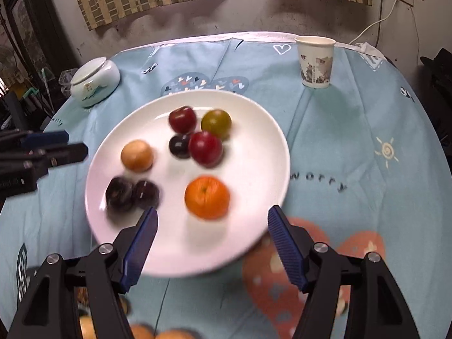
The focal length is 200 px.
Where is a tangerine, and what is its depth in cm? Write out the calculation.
Location: (206, 195)
Edges: (184, 198), (229, 198)
Apparent size = 229 - 184 = 45 px
True size ≈ 4.3 cm
Depth = focal length * true size / apparent size = 200 * 4.3 / 45 = 19.1 cm
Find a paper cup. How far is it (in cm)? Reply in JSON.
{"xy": [315, 50], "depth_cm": 24.1}
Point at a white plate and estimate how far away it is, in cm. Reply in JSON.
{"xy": [188, 245], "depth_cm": 18.5}
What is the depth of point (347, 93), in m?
0.268
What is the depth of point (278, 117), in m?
0.268
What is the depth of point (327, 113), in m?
0.253
